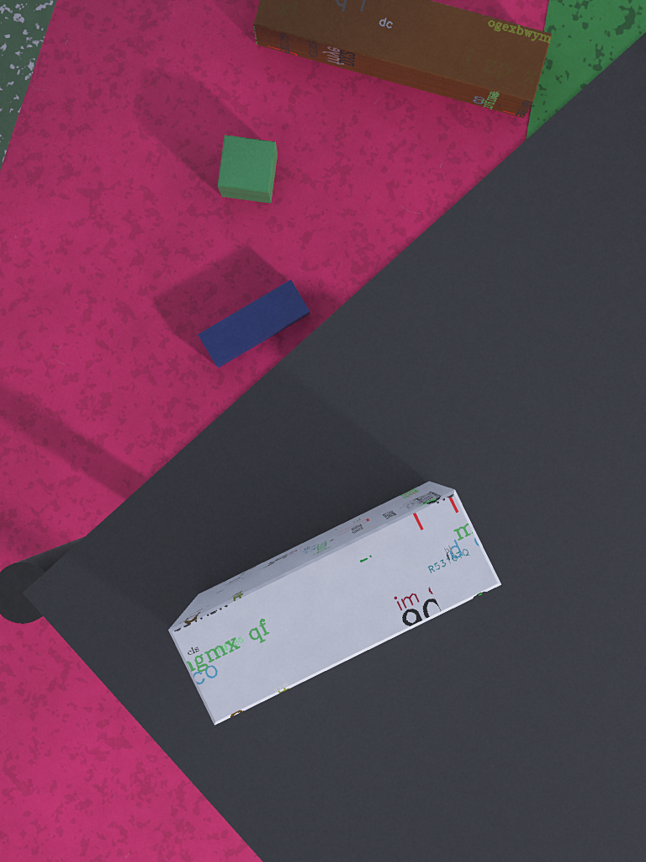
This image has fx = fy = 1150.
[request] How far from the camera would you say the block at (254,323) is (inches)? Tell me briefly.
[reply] Around 30.0in.
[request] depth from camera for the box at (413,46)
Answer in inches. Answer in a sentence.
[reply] It's about 29.3in away.
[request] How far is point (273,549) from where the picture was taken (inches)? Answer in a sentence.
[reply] I'd say 14.7in.
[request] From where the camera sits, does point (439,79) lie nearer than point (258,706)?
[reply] Nope
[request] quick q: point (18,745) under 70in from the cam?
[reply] Yep
